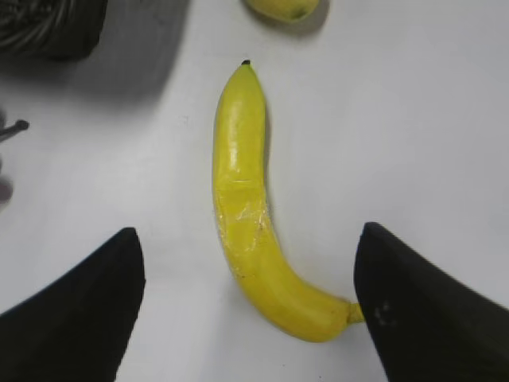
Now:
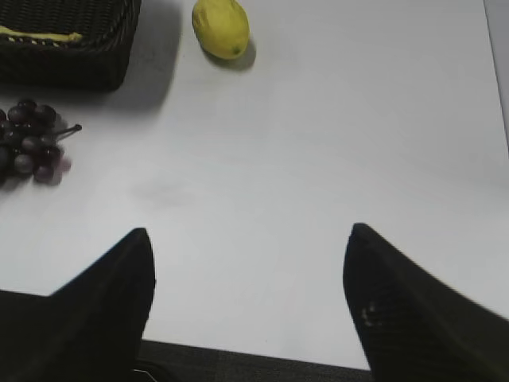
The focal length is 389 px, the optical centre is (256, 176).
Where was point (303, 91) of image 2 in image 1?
[406, 89]
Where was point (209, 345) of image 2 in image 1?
out of view
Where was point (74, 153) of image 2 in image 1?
[17, 166]
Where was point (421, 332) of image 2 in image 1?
on the gripper
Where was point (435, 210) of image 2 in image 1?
out of view
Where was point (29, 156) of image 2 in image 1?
out of view
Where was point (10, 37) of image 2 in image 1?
out of view
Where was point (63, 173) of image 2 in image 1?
[1, 202]
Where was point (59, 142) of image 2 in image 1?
out of view
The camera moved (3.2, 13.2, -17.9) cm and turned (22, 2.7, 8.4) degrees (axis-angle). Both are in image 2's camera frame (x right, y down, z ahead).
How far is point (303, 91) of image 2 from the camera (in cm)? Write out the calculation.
In image 1: (406, 89)
Lens distortion: small
Without the rotation = (406, 89) rotated by (-22, -2.7, -8.4) degrees = (379, 221)
Parallax in y = 221 − 91 = 130 px
Pixels from centre = 221 − 176 = 45 px
Depth = (focal length × move down − pixels from centre × move ahead) / parallax = (389 × 13.2 − 45 × (-17.9)) / 130 = (5134.8 − (-805.5)) / 130 = 5940.3 / 130 = 45.7 cm
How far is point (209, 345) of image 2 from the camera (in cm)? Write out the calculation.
In image 1: out of view, so can't triangulate
Estimated depth ≈ 33.6 cm
